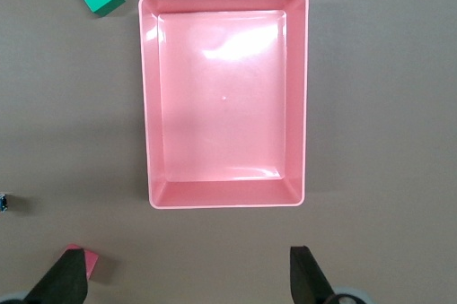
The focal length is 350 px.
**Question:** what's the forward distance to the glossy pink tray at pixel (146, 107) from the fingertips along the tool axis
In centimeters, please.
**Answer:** 37.4

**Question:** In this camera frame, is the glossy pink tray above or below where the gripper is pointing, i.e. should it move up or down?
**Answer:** up

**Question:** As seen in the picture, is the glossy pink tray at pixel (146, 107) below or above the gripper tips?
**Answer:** above

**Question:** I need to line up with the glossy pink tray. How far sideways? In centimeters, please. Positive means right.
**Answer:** -8.4

